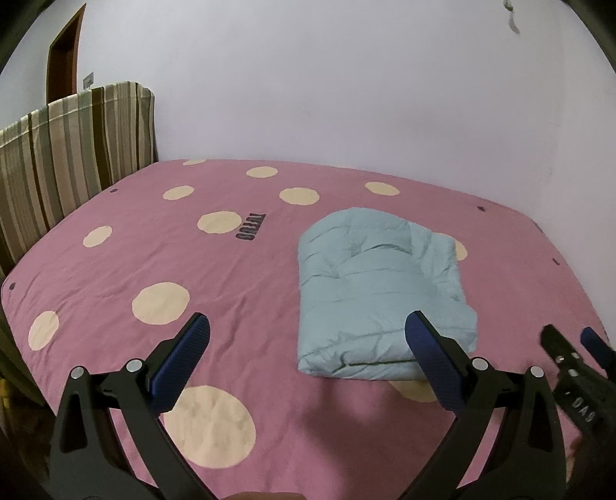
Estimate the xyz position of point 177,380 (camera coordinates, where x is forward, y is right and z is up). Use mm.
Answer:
(71, -50, -49)

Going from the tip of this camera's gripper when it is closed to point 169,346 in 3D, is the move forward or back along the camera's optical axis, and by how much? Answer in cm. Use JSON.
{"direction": "back", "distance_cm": 5.5}

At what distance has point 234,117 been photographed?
789mm

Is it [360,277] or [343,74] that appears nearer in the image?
[360,277]

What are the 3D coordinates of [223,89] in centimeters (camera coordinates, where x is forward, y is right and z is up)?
(72.4, -33.0, 62.8)

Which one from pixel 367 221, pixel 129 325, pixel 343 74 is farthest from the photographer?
pixel 343 74

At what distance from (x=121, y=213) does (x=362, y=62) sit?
0.893m

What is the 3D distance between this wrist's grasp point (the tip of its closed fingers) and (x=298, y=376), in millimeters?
161

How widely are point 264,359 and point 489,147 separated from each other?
3.137ft

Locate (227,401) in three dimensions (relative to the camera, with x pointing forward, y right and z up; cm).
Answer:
(21.1, -8.8, -16.5)

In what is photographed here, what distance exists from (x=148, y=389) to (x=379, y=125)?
2.817ft

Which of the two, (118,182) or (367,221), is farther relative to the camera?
(118,182)

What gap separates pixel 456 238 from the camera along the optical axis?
0.511 metres

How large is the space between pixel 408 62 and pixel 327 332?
832 mm

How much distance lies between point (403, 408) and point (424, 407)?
2.8 cm

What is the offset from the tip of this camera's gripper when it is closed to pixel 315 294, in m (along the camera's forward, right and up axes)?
(0.158, 0.010, -0.018)

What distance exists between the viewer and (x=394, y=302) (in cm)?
25.3

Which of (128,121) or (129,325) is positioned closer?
(129,325)

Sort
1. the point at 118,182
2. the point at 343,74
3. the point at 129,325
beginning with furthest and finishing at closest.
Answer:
the point at 118,182
the point at 343,74
the point at 129,325

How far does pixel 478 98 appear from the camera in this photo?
21.18 inches

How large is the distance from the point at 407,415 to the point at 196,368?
0.830ft

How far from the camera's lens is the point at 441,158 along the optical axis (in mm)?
711

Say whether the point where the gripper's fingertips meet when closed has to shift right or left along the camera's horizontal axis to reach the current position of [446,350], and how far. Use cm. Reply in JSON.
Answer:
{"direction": "right", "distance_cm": 5.3}

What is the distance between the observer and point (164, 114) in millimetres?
816

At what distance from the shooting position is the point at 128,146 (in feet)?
2.505

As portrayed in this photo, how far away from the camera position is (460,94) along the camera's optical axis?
0.556m

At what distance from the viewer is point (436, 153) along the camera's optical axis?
707 mm
